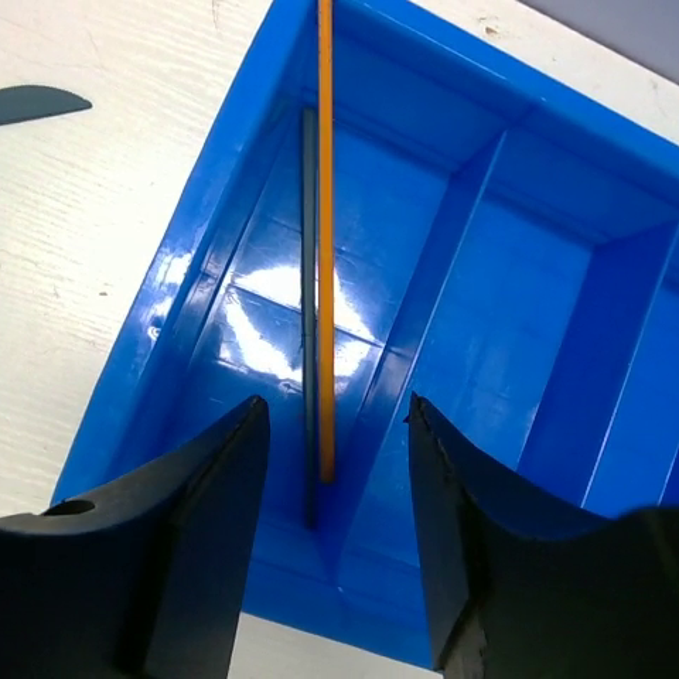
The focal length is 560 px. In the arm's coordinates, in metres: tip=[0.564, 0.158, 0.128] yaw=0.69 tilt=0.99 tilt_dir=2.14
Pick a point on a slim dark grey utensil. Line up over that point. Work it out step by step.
Slim dark grey utensil: at (26, 102)
Spot straight below the gripper: (304, 404)
Offset right in the image ~ -0.122 m
Offset up in the image ~ 0.128 m
Image right, in the arm's axes = (cos(yaw), sin(yaw)) = (cos(0.69), sin(0.69)) = (0.771, 0.637)
Image up, in the arm's axes = (-sin(yaw), cos(yaw)) = (-0.637, 0.771)
Move = offset right * image right + offset up * image up = -0.122 * (0.771, 0.637) + 0.128 * (-0.637, 0.771) = (-0.176, 0.021) m
New position = tip + move = (0.564, 0.158) + (-0.176, 0.021) = (0.388, 0.179) m
Distance to move = sqrt((-0.176)**2 + 0.021**2) = 0.177 m
Lined up already (within 0.02 m)? 0.177 >= 0.02, so no
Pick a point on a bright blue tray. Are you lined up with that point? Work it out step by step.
Bright blue tray: at (594, 297)
Spot straight below the gripper: (304, 404)
Offset right in the image ~ 0.134 m
Offset up in the image ~ 0.051 m
Image right, in the arm's axes = (cos(yaw), sin(yaw)) = (cos(0.69), sin(0.69)) = (0.771, 0.637)
Image up, in the arm's axes = (-sin(yaw), cos(yaw)) = (-0.637, 0.771)
Move = offset right * image right + offset up * image up = 0.134 * (0.771, 0.637) + 0.051 * (-0.637, 0.771) = (0.071, 0.125) m
New position = tip + move = (0.564, 0.158) + (0.071, 0.125) = (0.635, 0.283) m
Distance to move = sqrt(0.071**2 + 0.125**2) = 0.144 m
Lined up (within 0.02 m)? 0.144 >= 0.02, so no
